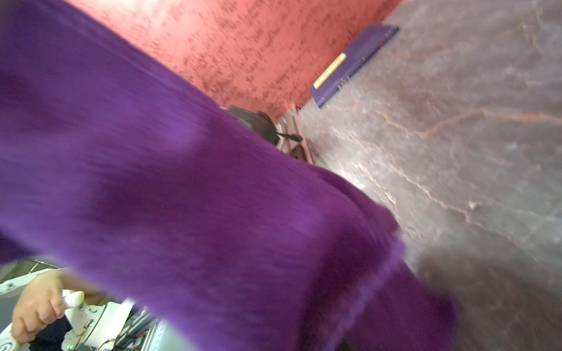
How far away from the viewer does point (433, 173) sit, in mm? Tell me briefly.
Seen from the camera, point (433, 173) lies at a depth of 183 millimeters.

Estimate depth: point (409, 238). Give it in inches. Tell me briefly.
From where the picture was taken, point (409, 238) is about 6.7 inches away.

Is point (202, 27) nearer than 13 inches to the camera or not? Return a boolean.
false

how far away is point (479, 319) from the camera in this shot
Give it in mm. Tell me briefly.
Point (479, 319) is at a depth of 118 millimeters.

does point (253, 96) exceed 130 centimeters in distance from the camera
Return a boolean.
false

